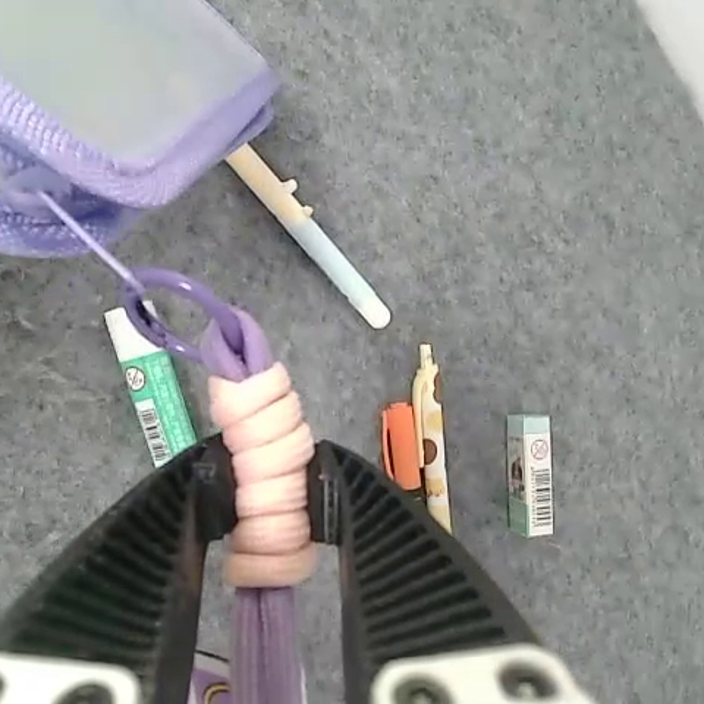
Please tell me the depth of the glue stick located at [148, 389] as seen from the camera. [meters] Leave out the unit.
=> 0.26
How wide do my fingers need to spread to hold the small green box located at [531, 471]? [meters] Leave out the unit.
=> 0.02
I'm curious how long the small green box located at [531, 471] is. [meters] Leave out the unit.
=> 0.06
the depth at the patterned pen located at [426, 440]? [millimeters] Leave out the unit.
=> 315
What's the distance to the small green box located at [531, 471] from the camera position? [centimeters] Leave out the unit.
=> 33
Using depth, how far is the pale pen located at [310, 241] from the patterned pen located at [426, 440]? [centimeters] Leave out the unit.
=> 11
